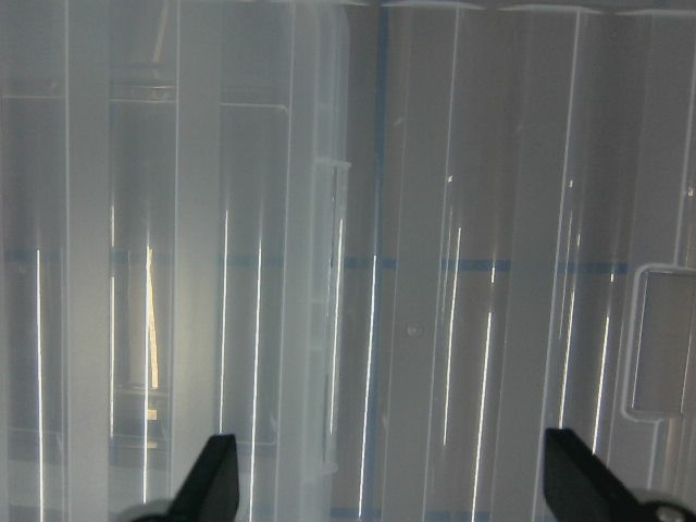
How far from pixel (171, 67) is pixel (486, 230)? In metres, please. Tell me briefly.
It's about 0.312 m.
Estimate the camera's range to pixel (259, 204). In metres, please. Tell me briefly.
About 0.453 m.
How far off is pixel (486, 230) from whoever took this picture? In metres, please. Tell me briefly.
It's roughly 0.451 m from the lens.
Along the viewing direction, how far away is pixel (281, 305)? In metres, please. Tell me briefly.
I'd estimate 0.461 m.
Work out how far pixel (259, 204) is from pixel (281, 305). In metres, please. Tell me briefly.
Close to 0.093 m.
